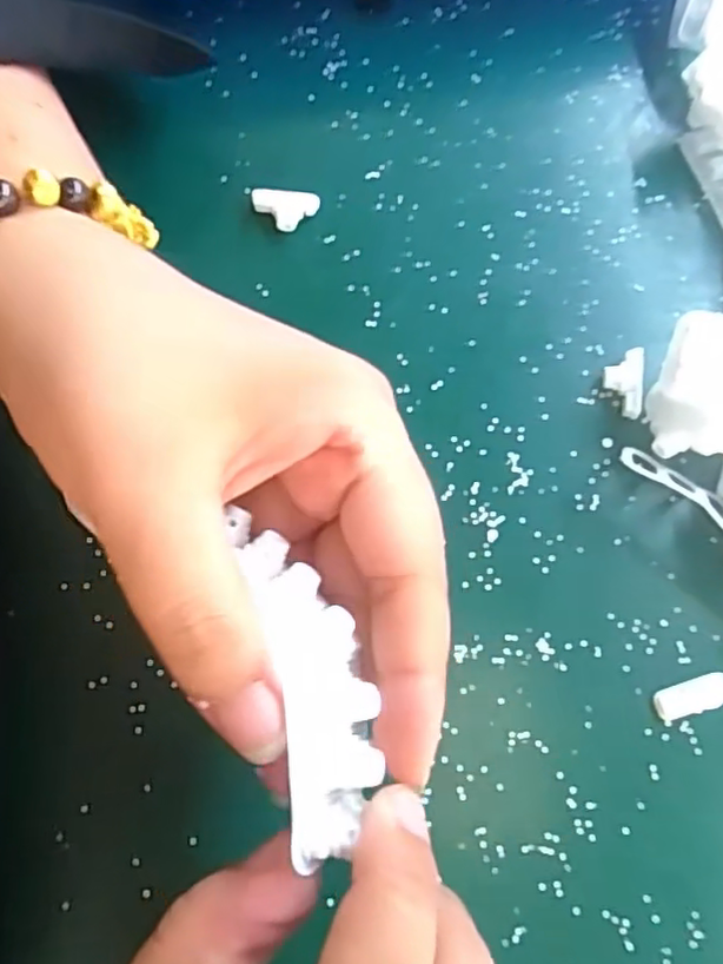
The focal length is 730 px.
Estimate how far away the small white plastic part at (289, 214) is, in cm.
25.8
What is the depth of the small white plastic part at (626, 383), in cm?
24.1
